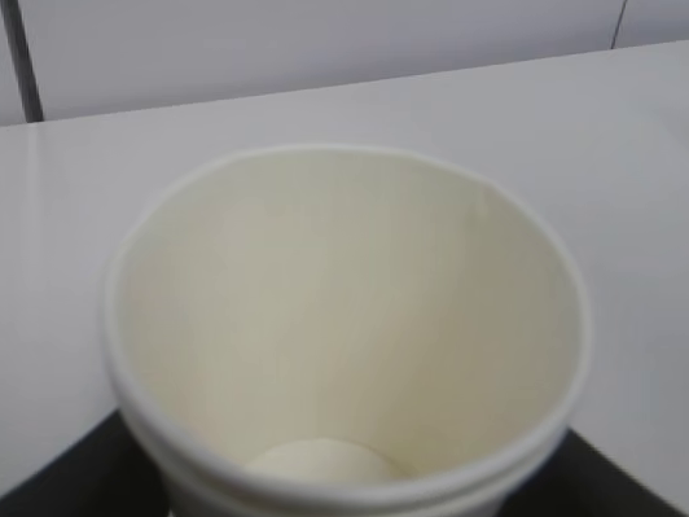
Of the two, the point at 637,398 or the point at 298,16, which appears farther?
the point at 298,16

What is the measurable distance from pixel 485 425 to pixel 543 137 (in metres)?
0.237

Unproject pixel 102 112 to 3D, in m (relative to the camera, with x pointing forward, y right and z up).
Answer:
(0.331, -0.127, 0.077)

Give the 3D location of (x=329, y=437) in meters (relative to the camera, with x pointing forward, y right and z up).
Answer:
(0.160, -0.004, -0.044)

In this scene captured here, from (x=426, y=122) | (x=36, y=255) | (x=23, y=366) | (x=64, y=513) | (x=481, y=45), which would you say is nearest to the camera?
(x=64, y=513)

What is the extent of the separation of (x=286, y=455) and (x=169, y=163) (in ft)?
0.552

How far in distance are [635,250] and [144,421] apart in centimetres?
20.8

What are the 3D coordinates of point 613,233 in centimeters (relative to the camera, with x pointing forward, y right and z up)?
(25.7, 10.7, 1.0)

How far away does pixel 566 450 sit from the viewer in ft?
0.315

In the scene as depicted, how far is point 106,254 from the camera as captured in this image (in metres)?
0.226

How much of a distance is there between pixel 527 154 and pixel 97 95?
0.218 m

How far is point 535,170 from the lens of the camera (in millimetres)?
298

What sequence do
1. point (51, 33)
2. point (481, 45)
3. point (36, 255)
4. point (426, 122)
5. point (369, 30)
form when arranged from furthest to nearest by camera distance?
point (481, 45) → point (369, 30) → point (426, 122) → point (51, 33) → point (36, 255)

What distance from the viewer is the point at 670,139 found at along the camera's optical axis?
1.096 feet

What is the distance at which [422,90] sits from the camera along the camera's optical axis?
1.220 feet

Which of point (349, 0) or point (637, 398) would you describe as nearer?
point (637, 398)

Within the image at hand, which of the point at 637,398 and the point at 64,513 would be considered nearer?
the point at 64,513

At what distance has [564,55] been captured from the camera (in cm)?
46.2

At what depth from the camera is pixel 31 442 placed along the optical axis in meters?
0.161

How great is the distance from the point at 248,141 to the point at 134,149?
0.173 feet

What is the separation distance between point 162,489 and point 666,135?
0.319 m

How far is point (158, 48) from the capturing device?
1.068ft

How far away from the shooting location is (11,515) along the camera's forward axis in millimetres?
75
